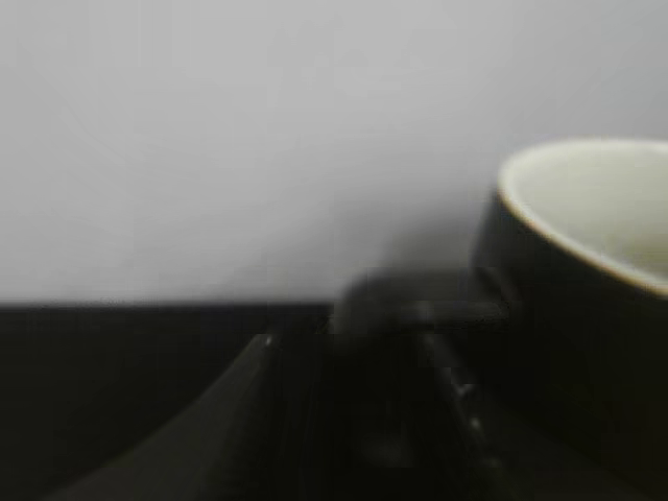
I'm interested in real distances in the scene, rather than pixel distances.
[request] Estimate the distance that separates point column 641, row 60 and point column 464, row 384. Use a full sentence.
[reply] A string stretched from point column 641, row 60 to point column 464, row 384 would measure 20.7 cm.
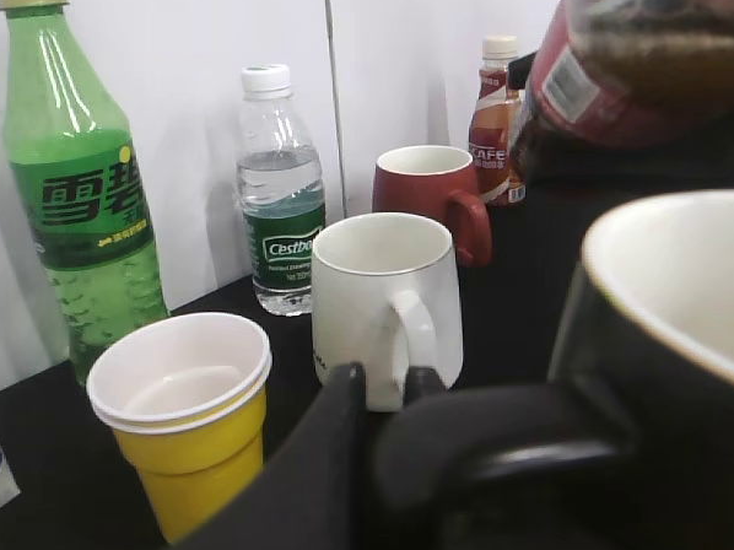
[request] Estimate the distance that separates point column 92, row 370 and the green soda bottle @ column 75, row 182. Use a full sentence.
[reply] A string stretched from point column 92, row 370 to the green soda bottle @ column 75, row 182 would measure 10.2 cm.
